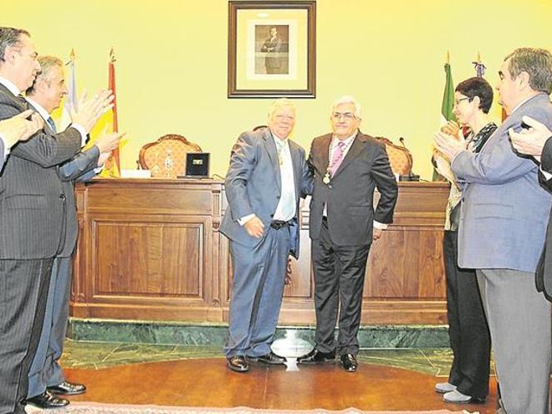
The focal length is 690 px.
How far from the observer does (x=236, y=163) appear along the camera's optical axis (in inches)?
157

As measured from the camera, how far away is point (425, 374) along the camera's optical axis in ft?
12.7

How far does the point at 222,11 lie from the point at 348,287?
3208 millimetres

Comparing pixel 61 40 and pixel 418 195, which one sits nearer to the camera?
pixel 418 195

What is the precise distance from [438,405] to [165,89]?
3.99 metres

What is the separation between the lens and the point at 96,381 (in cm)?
363

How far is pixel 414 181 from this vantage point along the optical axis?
182 inches

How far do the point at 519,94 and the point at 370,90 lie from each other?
11.7ft

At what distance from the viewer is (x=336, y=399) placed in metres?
3.34

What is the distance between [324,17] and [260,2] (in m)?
0.58

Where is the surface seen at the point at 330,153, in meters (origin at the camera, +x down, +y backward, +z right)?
(-0.32, -4.09, 0.33)

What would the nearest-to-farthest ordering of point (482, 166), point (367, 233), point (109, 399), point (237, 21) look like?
point (482, 166) → point (109, 399) → point (367, 233) → point (237, 21)

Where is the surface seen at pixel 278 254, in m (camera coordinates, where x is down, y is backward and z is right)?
(0.28, -4.08, 0.02)

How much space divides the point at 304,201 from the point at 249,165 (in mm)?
708

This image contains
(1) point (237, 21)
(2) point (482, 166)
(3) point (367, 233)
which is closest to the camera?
(2) point (482, 166)

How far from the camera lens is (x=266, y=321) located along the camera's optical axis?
413 cm

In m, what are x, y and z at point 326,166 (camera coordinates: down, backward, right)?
(-0.24, -4.06, 0.30)

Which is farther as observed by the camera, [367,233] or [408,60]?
[408,60]

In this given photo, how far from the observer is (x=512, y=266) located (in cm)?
251

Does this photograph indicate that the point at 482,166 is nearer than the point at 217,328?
Yes

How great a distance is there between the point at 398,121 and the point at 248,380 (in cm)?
323

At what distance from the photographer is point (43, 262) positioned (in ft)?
9.12

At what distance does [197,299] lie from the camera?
15.0ft
